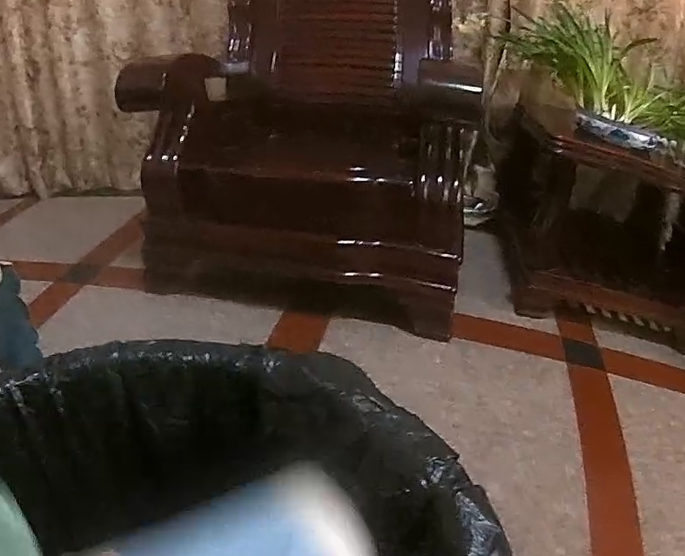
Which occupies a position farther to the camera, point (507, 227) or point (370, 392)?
point (507, 227)

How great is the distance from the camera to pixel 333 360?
0.953 feet

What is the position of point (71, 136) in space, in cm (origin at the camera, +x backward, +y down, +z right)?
(-207.2, -67.8, -111.3)

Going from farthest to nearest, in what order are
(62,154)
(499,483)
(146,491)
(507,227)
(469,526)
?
(62,154)
(507,227)
(499,483)
(146,491)
(469,526)

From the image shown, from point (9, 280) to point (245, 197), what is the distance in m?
0.74

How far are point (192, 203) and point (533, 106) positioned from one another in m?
1.05

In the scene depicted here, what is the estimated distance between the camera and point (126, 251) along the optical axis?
1.62 m

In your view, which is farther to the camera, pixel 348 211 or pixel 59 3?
pixel 59 3

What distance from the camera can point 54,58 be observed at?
6.271ft

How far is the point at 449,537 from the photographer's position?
205 millimetres

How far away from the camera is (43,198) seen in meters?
2.17

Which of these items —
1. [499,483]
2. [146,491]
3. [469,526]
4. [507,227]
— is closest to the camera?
[469,526]

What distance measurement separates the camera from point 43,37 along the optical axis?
6.135ft

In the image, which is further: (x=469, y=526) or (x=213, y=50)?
(x=213, y=50)

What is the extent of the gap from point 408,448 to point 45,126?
2.36 m

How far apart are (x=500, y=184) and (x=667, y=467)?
3.612ft

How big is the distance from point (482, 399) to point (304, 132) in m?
0.94

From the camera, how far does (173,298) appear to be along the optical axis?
4.461 feet

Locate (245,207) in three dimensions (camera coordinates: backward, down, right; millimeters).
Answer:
(-1230, -167, -219)

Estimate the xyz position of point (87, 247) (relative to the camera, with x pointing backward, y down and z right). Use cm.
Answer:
(-165.7, -13.2, -83.8)

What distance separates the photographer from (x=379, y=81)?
159.8 centimetres

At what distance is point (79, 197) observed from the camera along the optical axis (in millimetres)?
2132

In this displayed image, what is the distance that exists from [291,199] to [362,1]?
2.713 feet
